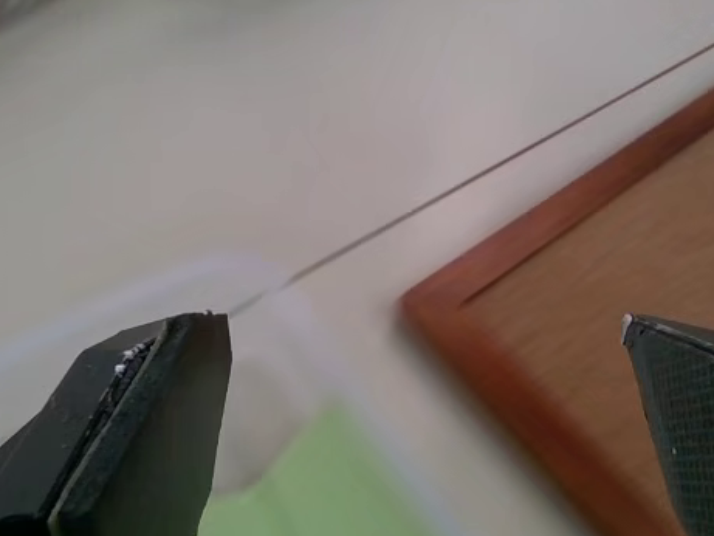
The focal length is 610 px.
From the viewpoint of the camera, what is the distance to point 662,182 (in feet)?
0.951

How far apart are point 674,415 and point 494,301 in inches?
6.42

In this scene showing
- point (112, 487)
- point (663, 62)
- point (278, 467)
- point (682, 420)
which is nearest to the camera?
point (112, 487)

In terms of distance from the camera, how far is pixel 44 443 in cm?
6.2

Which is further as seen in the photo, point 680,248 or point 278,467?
point 680,248

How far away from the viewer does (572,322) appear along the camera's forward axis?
0.247 metres

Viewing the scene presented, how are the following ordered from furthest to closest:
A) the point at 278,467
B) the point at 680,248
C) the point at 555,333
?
1. the point at 680,248
2. the point at 555,333
3. the point at 278,467

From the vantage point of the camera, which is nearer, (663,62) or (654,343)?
(654,343)

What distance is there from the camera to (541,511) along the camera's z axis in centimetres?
20.6

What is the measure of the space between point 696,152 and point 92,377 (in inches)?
12.30

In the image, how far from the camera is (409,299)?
0.809 feet

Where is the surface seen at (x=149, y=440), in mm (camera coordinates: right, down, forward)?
(-23, 19, 67)

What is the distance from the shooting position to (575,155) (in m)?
0.304

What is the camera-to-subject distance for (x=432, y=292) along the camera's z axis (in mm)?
250

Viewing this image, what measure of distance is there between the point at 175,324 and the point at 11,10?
1.119ft

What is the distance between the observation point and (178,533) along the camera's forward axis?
0.075 metres

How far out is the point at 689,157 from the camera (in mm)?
299

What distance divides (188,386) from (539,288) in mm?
200

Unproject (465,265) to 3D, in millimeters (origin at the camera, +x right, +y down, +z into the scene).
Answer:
(46, -1, 258)

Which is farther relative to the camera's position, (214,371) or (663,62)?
(663,62)

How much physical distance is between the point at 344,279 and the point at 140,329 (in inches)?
7.09

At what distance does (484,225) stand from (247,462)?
5.78 inches

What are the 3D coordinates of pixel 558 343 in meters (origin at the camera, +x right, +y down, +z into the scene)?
(0.080, 0.030, 0.241)
